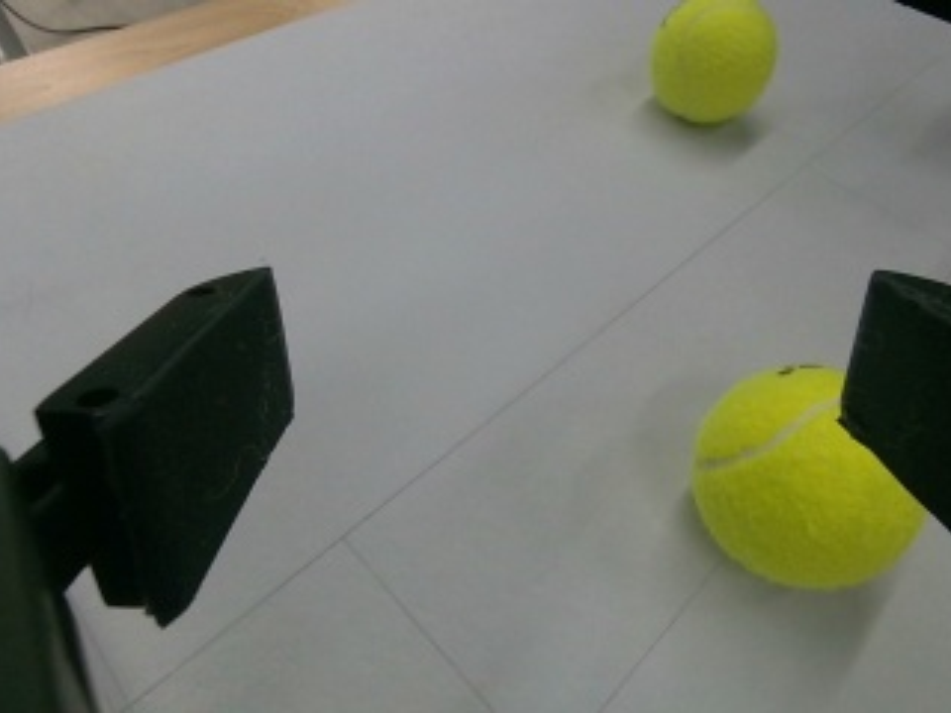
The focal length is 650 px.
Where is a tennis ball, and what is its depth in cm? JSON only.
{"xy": [812, 515], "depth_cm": 16.8}
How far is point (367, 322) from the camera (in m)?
0.264
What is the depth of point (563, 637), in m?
0.196
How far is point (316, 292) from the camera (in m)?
0.272
